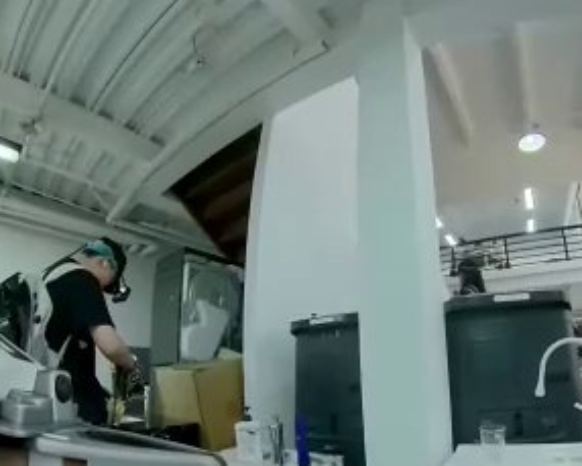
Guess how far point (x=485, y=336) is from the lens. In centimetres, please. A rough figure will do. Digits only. 87
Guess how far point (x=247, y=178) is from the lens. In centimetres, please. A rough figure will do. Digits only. 285
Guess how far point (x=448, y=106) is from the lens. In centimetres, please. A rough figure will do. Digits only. 513
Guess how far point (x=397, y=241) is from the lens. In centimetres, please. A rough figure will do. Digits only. 91
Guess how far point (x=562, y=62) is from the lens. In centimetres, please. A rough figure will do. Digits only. 354
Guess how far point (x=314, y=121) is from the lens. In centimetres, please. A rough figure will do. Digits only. 241
